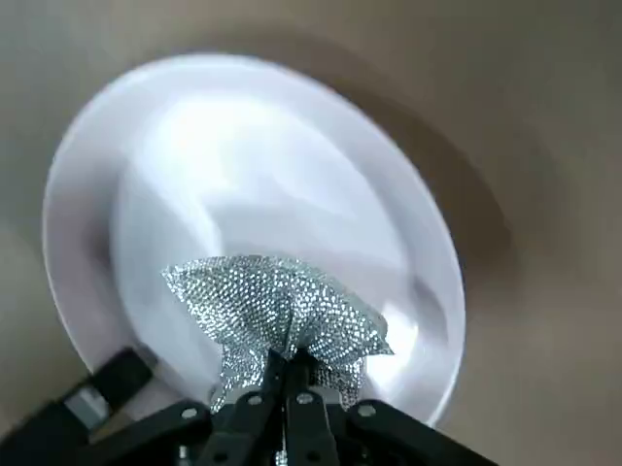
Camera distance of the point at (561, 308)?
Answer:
About 5.0 inches
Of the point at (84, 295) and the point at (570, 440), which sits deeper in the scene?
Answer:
The point at (84, 295)
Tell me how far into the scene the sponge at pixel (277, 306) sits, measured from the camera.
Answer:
About 5.7 inches
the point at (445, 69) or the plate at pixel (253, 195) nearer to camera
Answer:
The point at (445, 69)
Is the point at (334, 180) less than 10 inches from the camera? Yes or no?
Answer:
Yes
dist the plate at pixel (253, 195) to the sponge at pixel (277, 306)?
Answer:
About 1.8 inches
